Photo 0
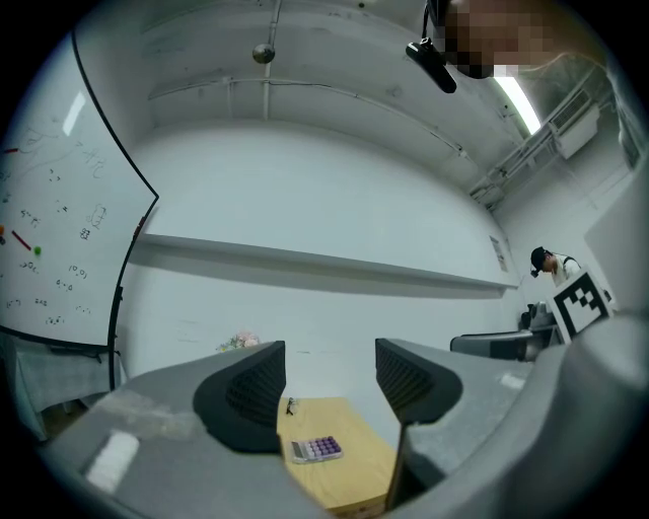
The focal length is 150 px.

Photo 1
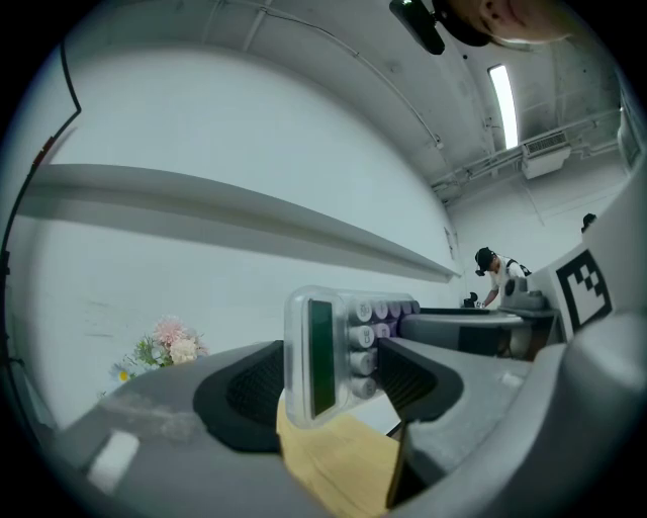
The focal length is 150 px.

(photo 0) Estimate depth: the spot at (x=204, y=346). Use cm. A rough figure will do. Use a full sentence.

The distance between the lens and the spot at (x=204, y=346) is 58 cm.

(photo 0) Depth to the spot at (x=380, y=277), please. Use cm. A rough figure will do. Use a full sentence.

Along the camera's viewing axis, the spot at (x=380, y=277) is 97 cm out.

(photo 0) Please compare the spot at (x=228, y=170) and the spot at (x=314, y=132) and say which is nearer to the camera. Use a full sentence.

Between the spot at (x=228, y=170) and the spot at (x=314, y=132), the one more in the foreground is the spot at (x=228, y=170).

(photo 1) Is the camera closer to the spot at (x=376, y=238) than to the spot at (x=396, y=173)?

yes

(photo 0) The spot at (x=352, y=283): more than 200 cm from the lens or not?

no

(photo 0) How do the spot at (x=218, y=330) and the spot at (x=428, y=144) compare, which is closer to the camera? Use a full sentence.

Of the spot at (x=218, y=330) and the spot at (x=428, y=144), the one in front from the camera's view is the spot at (x=218, y=330).

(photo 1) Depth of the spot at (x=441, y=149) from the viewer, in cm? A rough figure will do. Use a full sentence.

The camera sees the spot at (x=441, y=149) at a depth of 153 cm.

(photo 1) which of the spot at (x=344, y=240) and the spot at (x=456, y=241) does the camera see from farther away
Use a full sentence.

Comparing how far the spot at (x=344, y=240) and the spot at (x=456, y=241) are from the camera, the farther is the spot at (x=456, y=241).

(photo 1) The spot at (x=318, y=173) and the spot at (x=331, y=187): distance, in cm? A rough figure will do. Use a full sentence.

A string stretched from the spot at (x=318, y=173) to the spot at (x=331, y=187) would measure 8 cm.

